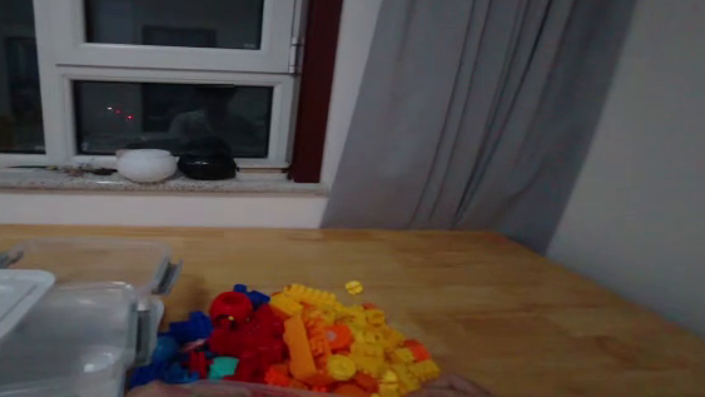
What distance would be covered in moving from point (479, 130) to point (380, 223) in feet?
1.19

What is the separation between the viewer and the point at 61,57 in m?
0.73

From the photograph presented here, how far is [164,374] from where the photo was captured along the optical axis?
0.44 m

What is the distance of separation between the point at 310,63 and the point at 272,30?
17.4 cm

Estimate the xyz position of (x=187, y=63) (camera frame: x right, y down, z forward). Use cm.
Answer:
(-39.0, -43.6, 86.9)

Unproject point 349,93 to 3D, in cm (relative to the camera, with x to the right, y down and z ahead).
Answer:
(-0.5, -30.5, 88.0)

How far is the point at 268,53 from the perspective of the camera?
0.90 metres

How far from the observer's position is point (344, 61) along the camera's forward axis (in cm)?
85.2

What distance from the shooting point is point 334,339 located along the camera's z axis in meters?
0.56

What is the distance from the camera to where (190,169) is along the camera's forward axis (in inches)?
33.80

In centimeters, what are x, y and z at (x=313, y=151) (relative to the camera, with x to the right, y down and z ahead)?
(-9.1, -14.4, 93.3)

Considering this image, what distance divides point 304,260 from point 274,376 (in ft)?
1.22

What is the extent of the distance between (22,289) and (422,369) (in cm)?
47.6

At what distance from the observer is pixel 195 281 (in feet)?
2.31

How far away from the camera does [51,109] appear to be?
30.83 inches

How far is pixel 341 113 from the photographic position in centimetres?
89.7
